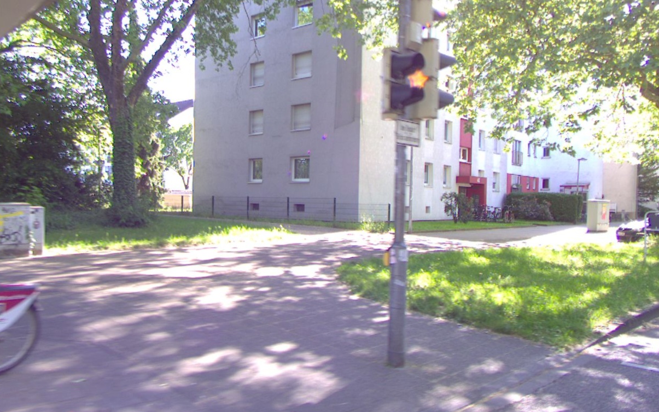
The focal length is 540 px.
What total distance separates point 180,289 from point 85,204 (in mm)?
18492

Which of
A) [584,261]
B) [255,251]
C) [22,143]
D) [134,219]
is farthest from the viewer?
[22,143]

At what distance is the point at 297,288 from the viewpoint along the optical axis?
8.30 meters

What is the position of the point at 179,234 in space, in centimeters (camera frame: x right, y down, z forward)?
(-405, 76, 1424)

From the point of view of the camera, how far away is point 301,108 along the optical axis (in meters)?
30.0

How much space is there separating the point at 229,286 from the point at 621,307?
5417 millimetres

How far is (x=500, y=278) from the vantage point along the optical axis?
10228mm

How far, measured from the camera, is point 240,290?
7.87 metres

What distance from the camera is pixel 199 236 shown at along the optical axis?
14.2 m

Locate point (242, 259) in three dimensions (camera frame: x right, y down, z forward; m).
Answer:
(-1.78, 1.05, 10.89)

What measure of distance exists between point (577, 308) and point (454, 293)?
159 cm

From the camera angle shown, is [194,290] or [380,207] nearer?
[194,290]

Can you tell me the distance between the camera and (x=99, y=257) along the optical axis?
1032 cm

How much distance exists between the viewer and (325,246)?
14.6 meters

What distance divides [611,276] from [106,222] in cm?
1315

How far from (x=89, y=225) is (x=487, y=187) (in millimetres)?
29065

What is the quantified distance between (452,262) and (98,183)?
18771mm

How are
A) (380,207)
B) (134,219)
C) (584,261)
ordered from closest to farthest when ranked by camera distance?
(584,261)
(134,219)
(380,207)

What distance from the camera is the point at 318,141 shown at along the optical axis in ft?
95.4

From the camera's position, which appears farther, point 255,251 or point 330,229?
point 330,229

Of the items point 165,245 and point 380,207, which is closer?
point 165,245

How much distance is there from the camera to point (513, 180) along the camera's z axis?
45884 millimetres

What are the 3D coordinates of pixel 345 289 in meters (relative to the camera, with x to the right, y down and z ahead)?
(0.23, 1.26, 8.57)
